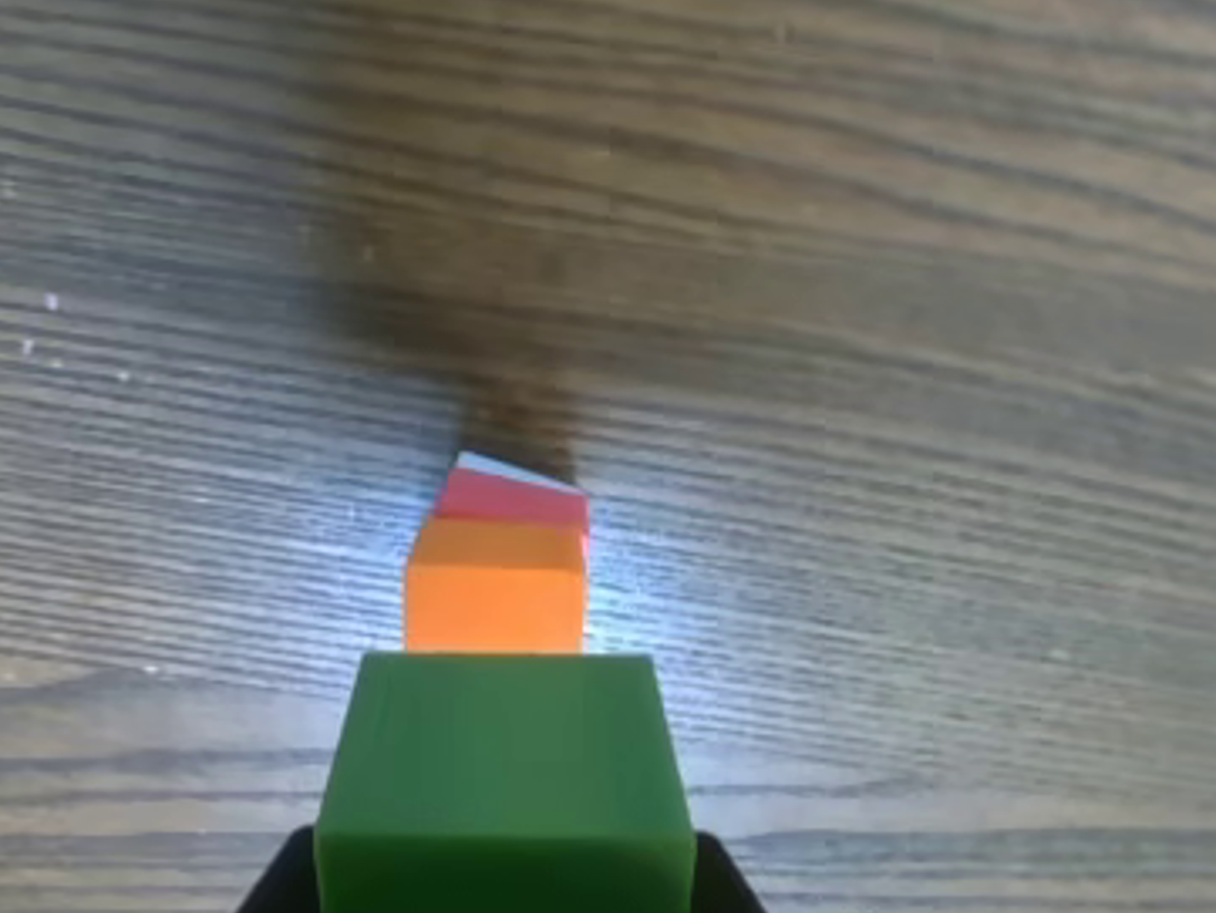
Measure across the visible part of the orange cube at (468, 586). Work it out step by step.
Real size ≈ 2.7 cm
Opposite edges: (405, 586), (584, 586)
Size in the image = 584 − 405 = 179 px
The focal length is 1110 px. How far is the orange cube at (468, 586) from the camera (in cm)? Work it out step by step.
Distance from the camera = focal length × real size / size in the image = 1110 × 2.7 / 179 = 16.7 cm
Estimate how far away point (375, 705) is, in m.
0.091
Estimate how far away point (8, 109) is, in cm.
21.4
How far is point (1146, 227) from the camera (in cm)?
21.2
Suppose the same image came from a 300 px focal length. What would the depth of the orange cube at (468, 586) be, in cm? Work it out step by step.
Distance from the camera = focal length × real size / size in the image = 300 × 2.7 / 179 = 4.5 cm
